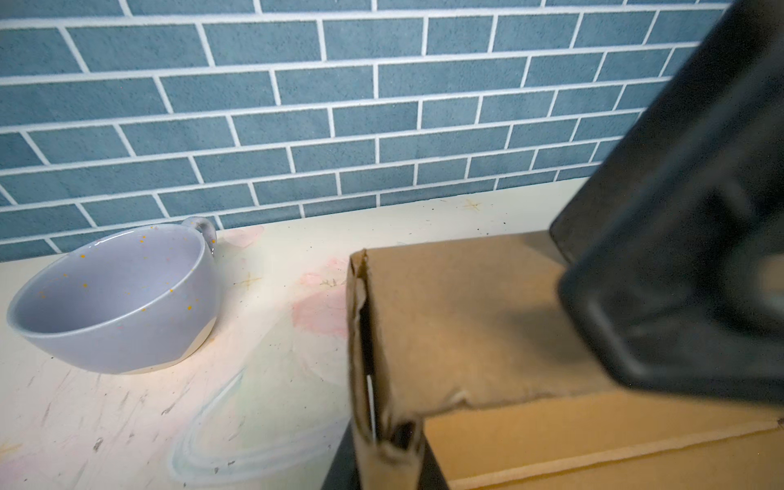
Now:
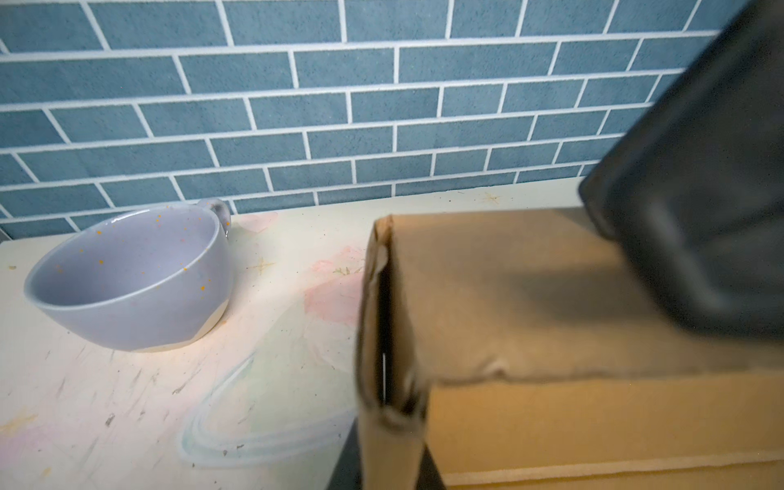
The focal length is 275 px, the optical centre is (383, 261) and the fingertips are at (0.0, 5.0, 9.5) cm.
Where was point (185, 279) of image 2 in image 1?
[172, 300]
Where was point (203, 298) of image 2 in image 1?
[190, 317]
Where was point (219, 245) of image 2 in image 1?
[205, 264]
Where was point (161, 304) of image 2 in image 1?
[148, 326]
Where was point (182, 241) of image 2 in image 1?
[168, 260]
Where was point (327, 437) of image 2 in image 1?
[318, 448]
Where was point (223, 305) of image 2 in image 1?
[210, 322]
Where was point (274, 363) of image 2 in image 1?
[263, 378]
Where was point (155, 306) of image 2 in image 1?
[142, 329]
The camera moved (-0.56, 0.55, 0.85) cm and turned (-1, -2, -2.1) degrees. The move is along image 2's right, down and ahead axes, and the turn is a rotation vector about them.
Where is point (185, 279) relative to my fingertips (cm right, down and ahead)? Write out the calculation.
In image 1: (172, 300)
Lens distortion: small
With the camera's turn undone = (172, 300) rotated by (1, 2, 2.1) degrees = (186, 287)
Parallax in y = 287 - 279 = 8 px, too small to triangulate
Estimated depth ≈ 19.1 cm
Right of the camera ≈ -13.7 cm
Down from the camera ≈ 1.1 cm
From the fingertips = (right, down, depth) - fingertips = (-13.7, 1.1, 19.1) - (0.0, 5.0, 9.5) = (-13.7, -3.9, 9.6) cm
Between the fingers? no
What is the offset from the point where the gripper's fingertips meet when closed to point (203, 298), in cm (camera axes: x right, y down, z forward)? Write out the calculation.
In image 1: (190, 317)
Lens distortion: small
With the camera's turn undone = (190, 317) rotated by (1, 2, 2.1) degrees = (203, 304)
Parallax in y = 304 - 298 = 6 px, too small to triangulate
Estimated depth ≈ 20.9 cm
Right of the camera ≈ -13.6 cm
Down from the camera ≈ 2.5 cm
From the fingertips = (right, down, depth) - fingertips = (-13.6, 2.5, 20.9) - (0.0, 5.0, 9.5) = (-13.6, -2.5, 11.4) cm
Between the fingers? no
